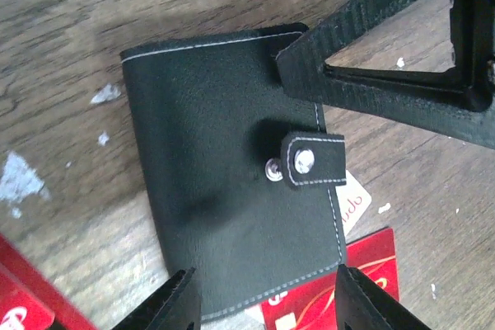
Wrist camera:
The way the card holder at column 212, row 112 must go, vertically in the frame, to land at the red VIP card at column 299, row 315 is down.
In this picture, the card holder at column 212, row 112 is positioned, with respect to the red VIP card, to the left.
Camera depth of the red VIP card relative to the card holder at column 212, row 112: farther.
